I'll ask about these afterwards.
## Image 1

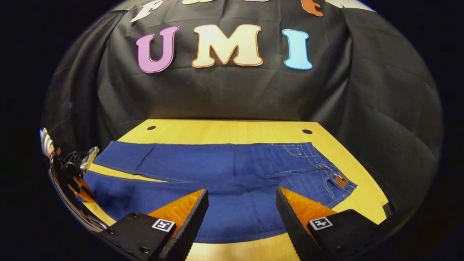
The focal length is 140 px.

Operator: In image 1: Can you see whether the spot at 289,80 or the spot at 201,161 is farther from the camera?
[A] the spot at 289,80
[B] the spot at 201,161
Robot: A
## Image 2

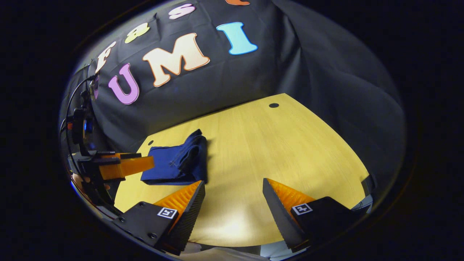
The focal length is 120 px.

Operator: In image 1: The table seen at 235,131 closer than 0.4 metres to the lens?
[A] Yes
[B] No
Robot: B
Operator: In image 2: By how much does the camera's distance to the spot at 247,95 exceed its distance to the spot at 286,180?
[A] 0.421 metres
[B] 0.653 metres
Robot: A
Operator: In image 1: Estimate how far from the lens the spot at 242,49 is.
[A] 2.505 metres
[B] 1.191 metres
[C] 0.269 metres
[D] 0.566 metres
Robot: D
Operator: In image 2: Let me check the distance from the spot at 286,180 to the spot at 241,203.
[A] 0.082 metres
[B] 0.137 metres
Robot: B
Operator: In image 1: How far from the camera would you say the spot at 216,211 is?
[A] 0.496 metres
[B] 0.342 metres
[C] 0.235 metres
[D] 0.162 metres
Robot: C
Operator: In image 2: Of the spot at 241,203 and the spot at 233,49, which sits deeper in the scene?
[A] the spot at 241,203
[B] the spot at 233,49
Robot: B
